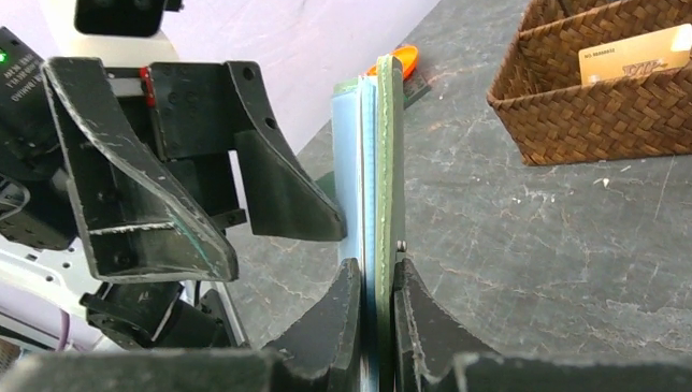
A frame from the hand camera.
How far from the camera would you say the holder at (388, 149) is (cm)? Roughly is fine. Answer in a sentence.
Relative to the camera, the holder at (388, 149) sits at a depth of 11cm.

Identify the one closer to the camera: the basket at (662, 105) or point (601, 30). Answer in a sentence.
Looking at the basket at (662, 105) and point (601, 30), what sits nearer the lens is the basket at (662, 105).

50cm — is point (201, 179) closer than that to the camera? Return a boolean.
true

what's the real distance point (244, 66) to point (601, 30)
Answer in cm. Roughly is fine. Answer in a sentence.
The distance of point (244, 66) from point (601, 30) is about 29cm.

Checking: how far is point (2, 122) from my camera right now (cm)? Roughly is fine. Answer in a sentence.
Along the camera's viewing axis, point (2, 122) is 27cm out.

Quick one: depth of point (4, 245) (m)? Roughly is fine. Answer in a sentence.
From where the picture was taken, point (4, 245) is about 0.46m away.

